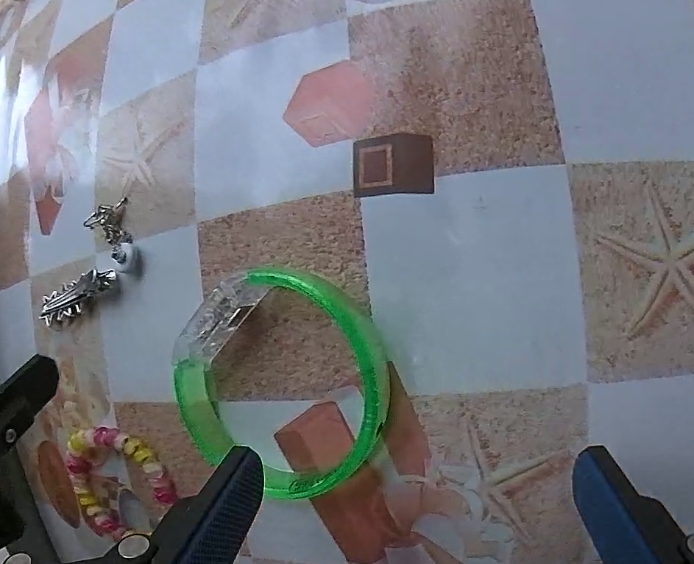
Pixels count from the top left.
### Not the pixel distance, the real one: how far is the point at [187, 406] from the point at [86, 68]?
About 18.5 centimeters.

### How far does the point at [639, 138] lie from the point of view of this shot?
Roughly 11.2 centimeters.

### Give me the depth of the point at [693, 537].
5.5 centimeters, roughly.

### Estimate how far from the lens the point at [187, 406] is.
About 14.9 centimeters from the camera.

